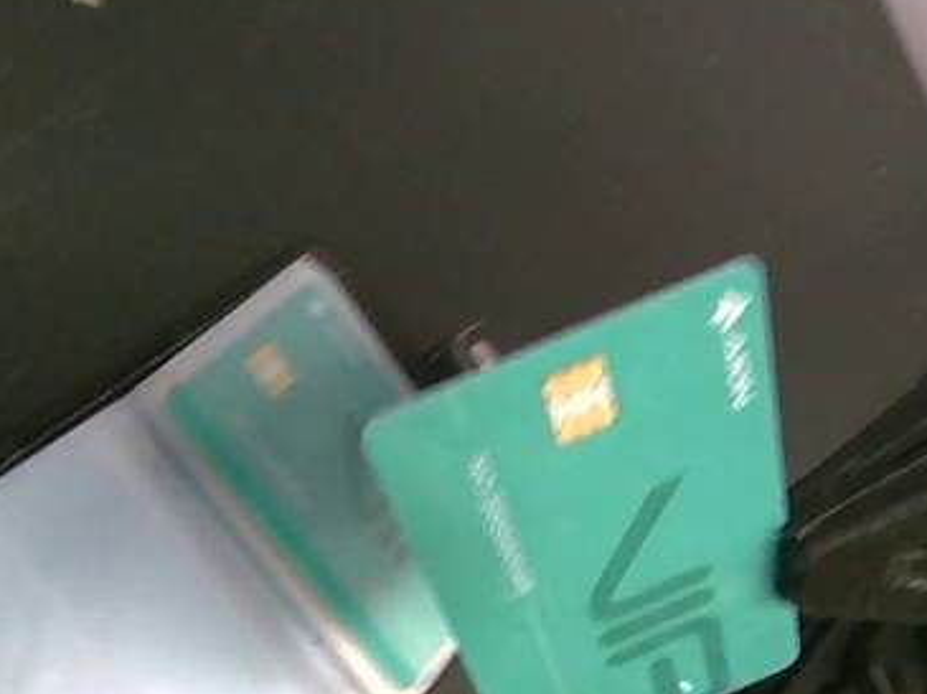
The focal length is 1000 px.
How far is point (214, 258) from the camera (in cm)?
23.5
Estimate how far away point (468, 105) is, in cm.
30.8
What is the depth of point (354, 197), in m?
0.268
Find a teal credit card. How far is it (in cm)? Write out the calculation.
Position in the image: (587, 494)
Edges: (441, 603), (781, 456)
Size in pixels = sqrt((781 - 441)**2 + (603 - 456)**2) = 370 px
True size ~ 5.3 cm
Distance = focal length * true size / size in pixels = 1000 * 5.3 / 370 = 14.3 cm
